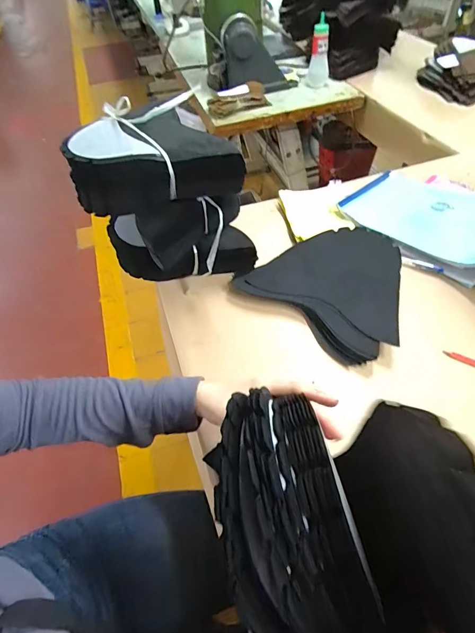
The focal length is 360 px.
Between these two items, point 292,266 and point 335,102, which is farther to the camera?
point 335,102

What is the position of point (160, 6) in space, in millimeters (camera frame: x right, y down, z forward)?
(-397, -1605, 1882)

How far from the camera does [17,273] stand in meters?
2.00

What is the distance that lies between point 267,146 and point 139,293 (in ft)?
3.08

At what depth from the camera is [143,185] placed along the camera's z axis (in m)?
0.53

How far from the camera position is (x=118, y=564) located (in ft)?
1.60

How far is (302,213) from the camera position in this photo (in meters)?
0.76

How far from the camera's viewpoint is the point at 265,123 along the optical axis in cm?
117.4

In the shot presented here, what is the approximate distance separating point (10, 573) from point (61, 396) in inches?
7.68

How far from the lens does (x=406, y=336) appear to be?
53.3 cm

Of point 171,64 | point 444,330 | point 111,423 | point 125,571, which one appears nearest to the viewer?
point 111,423

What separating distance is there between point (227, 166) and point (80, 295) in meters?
1.77

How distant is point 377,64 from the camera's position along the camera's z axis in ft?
4.19

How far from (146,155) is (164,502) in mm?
519

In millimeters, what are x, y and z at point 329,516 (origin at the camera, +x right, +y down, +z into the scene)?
(60, 130, 237)

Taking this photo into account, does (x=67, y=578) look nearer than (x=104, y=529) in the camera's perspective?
Yes

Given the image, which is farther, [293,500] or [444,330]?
[444,330]

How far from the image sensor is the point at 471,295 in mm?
610

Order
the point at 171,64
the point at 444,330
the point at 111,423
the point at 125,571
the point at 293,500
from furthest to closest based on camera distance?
the point at 171,64, the point at 444,330, the point at 125,571, the point at 111,423, the point at 293,500

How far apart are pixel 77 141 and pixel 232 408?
18.34 inches

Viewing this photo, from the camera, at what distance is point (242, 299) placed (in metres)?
0.62

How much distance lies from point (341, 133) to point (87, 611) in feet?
5.84

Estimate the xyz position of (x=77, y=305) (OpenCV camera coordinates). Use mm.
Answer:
(-908, -65, 2058)
